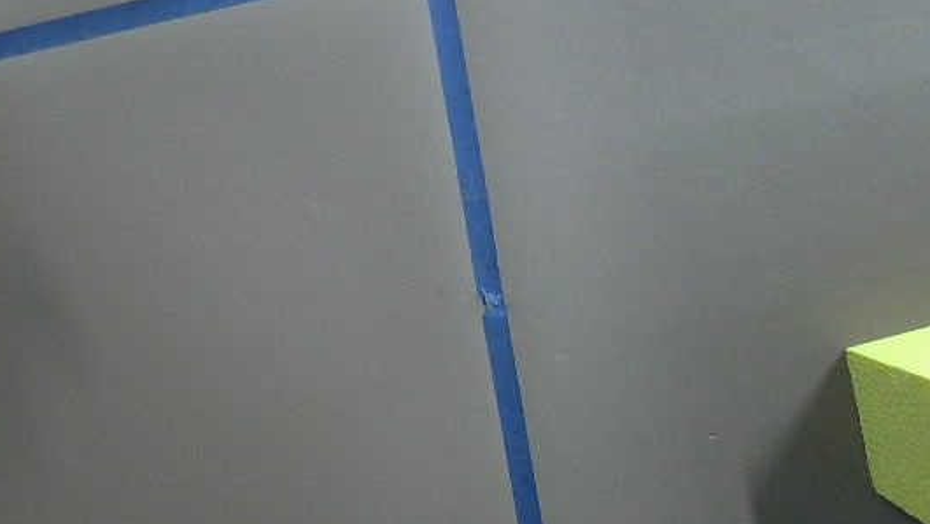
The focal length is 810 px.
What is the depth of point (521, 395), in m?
0.33
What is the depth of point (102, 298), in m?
0.33
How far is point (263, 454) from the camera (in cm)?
33.6
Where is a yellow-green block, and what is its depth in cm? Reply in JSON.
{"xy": [892, 368], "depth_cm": 28.2}
